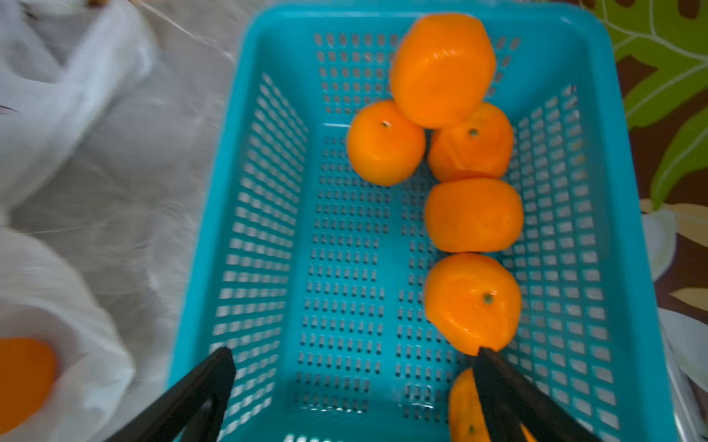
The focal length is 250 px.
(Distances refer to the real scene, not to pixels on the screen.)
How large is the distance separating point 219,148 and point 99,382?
0.843 ft

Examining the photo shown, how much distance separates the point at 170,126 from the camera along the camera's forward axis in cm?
29.8

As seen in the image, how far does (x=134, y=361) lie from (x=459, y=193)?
0.340 meters

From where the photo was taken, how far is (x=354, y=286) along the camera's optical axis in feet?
0.807

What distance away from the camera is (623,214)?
0.458ft

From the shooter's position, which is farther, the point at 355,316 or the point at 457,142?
the point at 355,316

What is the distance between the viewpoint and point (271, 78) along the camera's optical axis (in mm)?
206

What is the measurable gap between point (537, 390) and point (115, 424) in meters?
0.346

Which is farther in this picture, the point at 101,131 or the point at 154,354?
the point at 101,131

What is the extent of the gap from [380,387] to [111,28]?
0.455 meters

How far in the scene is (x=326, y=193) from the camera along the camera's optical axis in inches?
10.47

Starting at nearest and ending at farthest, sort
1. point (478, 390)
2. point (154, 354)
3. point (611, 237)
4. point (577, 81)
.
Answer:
point (478, 390) < point (611, 237) < point (577, 81) < point (154, 354)

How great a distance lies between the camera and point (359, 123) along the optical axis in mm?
225

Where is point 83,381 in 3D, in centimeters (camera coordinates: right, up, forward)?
(-26.3, -14.7, 24.2)

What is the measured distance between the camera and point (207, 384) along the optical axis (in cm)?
7.9

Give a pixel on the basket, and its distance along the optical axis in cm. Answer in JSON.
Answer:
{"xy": [268, 229], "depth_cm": 20.9}

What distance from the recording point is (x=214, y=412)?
84mm

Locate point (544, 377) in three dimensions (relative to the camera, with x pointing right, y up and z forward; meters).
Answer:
(0.138, -0.105, 0.177)
